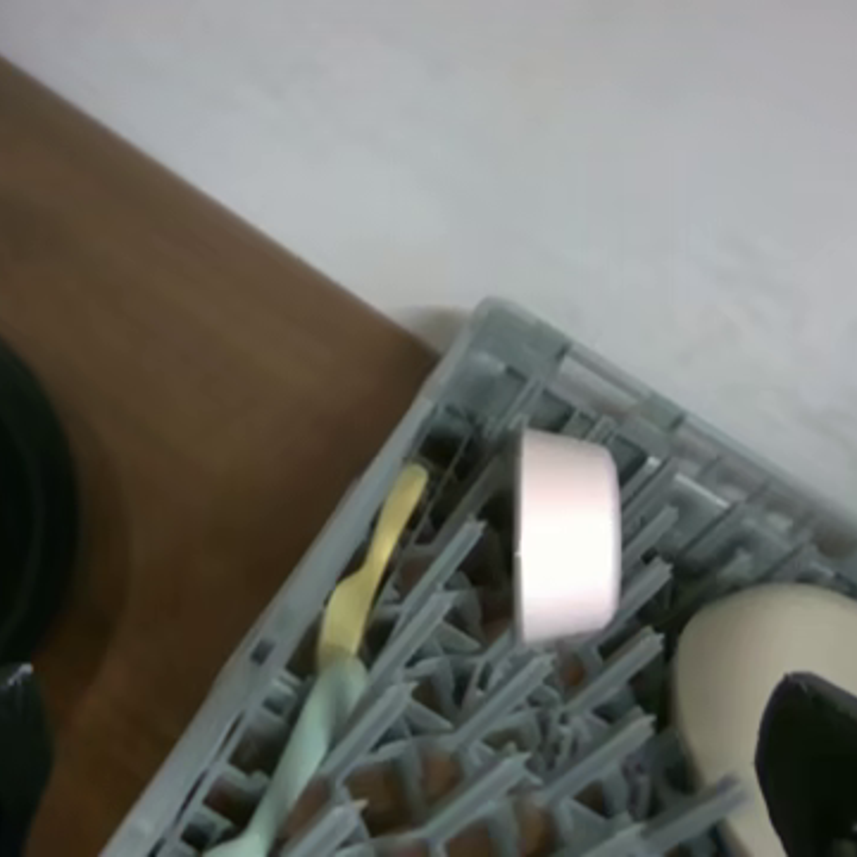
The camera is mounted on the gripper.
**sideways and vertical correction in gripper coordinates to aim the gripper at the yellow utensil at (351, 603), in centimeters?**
Move the gripper 3.0 centimeters left and 18.0 centimeters down.

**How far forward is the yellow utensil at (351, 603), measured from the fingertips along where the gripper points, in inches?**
10.1 inches more.

